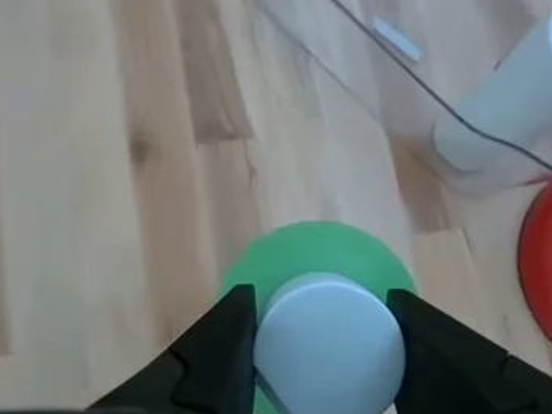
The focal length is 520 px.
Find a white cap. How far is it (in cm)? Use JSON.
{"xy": [329, 346], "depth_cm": 8.9}
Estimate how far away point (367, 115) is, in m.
0.361
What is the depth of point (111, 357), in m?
0.319
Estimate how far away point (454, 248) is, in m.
0.349
